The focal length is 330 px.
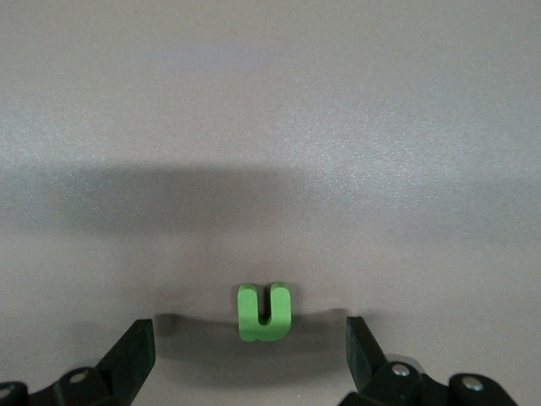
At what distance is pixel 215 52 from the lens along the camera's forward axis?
0.142 meters

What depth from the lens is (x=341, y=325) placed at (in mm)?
154

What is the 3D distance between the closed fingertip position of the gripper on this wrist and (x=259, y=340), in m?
0.012

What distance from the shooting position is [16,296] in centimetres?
14.8

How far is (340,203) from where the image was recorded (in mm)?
149

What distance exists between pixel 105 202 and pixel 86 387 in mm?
76

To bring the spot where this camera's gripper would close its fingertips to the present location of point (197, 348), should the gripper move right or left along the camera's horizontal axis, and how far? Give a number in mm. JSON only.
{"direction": "left", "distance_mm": 24}

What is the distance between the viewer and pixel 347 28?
14.3 centimetres

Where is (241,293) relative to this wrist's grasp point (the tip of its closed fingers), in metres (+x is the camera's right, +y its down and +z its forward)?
(-0.003, -0.021, -0.021)

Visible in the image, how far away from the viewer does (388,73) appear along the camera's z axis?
14.5 cm

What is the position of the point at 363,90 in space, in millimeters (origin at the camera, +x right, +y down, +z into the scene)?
(40, -51, 145)

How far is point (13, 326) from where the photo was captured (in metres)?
0.149

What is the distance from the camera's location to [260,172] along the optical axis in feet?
0.483

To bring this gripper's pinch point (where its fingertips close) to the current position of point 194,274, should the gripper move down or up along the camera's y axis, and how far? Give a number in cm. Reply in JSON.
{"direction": "up", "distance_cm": 2.8}

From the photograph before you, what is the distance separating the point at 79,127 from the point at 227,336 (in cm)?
11.6

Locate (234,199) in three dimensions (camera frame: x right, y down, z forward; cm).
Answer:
(-1.7, -0.2, 14.8)

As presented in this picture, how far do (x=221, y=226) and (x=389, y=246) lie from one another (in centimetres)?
7.8

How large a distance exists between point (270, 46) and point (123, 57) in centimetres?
6.4

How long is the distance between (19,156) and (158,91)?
6.8 centimetres

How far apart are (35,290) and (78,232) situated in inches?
1.33

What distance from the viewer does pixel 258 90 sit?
144 millimetres

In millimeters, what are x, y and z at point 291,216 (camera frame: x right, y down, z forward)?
(9, 5, 149)
